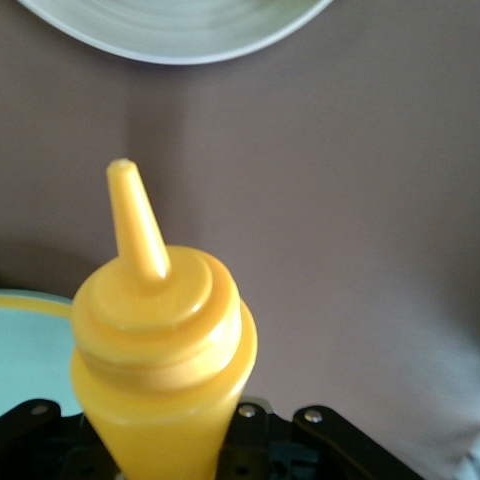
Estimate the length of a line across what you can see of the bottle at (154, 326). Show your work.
Real span ≈ 5.5 cm
Opposite edges: (73, 305), (255, 352)
Span in the image = √((255 - 73)² + (352 - 305)²) = 188 px
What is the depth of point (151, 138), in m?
0.22
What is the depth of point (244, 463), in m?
0.09
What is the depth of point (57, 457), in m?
0.10
